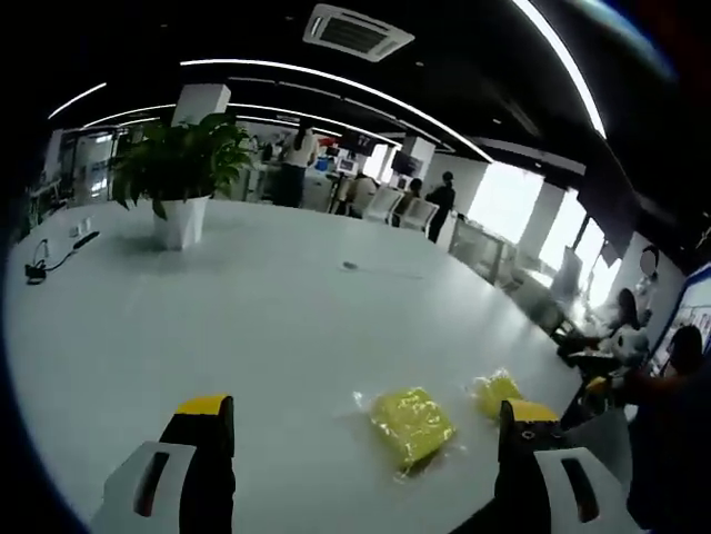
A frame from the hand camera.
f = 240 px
Measured from the camera, the closer of point (274, 371) and point (463, 298) is point (274, 371).
The camera sees point (320, 235) at a depth of 75.2 centimetres.
Seen from the camera, point (507, 349) lies at a depth of 50.7 centimetres.
Checking point (338, 98) against point (466, 190), the farther from the camera turns out to be point (466, 190).
In this image, the depth of point (519, 177) is roughly 393.7 centimetres.
